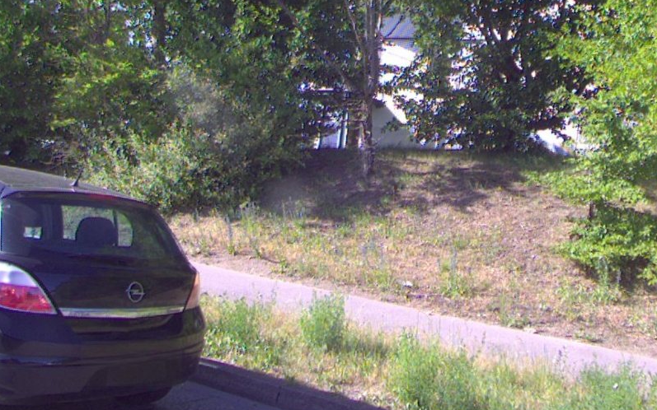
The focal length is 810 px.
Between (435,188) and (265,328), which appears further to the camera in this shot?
(435,188)

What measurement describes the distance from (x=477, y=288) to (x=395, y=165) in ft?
18.3

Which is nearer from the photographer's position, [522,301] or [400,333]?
[400,333]

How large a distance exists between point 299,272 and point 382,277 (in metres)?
1.31

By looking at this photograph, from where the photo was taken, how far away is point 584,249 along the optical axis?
10713mm

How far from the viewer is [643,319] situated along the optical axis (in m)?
9.46

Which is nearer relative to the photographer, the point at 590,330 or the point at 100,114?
the point at 590,330

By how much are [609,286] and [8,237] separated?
7.92 metres

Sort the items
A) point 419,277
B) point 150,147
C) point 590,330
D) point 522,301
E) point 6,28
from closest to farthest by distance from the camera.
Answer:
point 590,330 < point 522,301 < point 419,277 < point 150,147 < point 6,28

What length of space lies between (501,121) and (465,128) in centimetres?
106

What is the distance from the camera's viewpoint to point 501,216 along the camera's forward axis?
12954 millimetres

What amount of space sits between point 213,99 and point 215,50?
1.62 metres

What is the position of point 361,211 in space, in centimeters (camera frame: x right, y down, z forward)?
(58, 10, 1386)

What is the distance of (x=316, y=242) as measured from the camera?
41.9 feet

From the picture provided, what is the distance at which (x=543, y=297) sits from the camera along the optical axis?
10.1 metres

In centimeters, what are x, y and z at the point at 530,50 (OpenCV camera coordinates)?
(369, -271, 1463)

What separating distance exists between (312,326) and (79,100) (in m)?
11.8

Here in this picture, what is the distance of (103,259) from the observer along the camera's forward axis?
15.0ft

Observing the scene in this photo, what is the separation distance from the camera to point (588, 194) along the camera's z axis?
10.2 m

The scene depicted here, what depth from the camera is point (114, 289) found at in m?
4.53

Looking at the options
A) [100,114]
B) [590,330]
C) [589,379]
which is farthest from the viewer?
[100,114]

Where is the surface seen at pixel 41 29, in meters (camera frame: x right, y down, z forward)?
(-6.10, -3.62, 17.88)

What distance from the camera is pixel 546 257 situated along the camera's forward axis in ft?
37.1
